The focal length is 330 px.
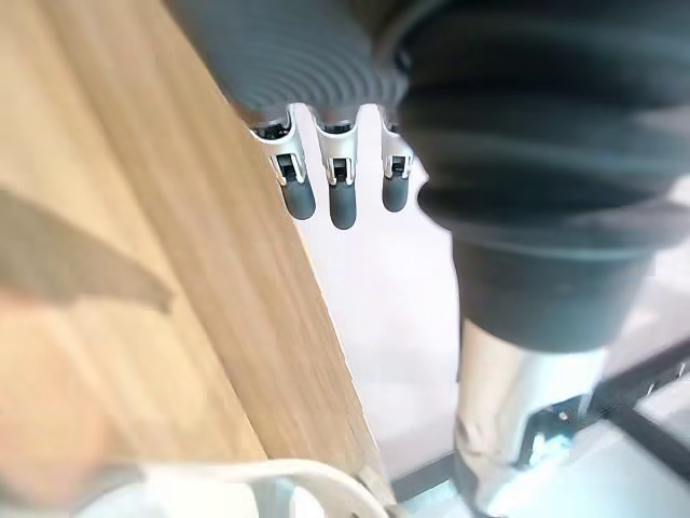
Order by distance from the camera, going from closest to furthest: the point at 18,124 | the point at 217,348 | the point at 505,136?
the point at 505,136
the point at 18,124
the point at 217,348

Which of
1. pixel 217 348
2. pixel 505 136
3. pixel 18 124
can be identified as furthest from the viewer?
pixel 217 348

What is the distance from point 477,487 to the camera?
0.104 metres

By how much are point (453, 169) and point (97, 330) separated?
138 mm

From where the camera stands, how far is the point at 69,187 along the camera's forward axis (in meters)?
0.118

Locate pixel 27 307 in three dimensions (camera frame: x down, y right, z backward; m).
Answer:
(0.013, -0.111, -0.109)

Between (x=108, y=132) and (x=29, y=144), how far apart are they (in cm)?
2.4

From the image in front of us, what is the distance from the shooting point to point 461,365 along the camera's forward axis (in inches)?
3.43

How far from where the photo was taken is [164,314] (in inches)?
5.41

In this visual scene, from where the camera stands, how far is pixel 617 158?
0.048 metres

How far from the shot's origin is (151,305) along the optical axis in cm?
13.4

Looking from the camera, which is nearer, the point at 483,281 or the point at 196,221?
the point at 483,281

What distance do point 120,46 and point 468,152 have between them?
5.27 inches

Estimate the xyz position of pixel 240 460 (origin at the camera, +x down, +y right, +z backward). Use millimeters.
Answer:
(100, -59, -167)

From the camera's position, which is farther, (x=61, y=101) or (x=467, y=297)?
(x=61, y=101)

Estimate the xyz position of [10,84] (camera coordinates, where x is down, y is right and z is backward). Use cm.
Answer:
(-5.9, -11.1, -10.1)

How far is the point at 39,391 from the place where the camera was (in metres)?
0.112

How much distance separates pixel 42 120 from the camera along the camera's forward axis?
0.109 m

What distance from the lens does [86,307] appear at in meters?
0.121

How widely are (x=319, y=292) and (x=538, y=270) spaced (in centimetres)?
12.3

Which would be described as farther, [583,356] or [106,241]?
[106,241]

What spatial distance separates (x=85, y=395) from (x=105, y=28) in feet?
0.436
